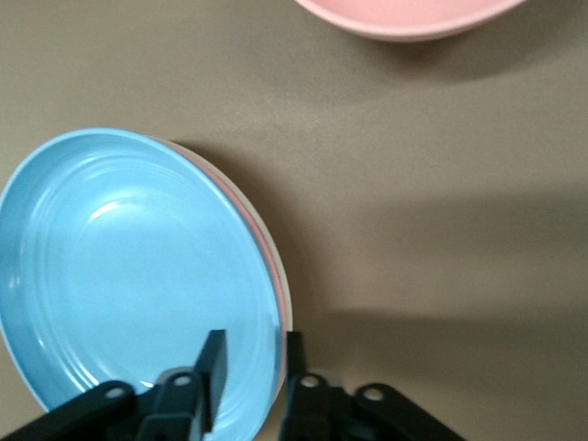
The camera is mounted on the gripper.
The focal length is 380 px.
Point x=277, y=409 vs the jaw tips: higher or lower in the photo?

Lower.

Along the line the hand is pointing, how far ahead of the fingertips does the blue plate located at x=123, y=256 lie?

7.6 centimeters.

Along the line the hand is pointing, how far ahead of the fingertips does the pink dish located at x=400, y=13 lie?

1.5 centimeters.

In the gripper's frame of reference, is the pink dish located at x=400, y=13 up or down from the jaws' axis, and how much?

14.8 centimeters up.

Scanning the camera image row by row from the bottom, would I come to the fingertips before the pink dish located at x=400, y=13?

Yes.

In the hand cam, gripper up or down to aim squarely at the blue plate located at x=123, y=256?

Up.

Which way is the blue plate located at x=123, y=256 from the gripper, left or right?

Left.

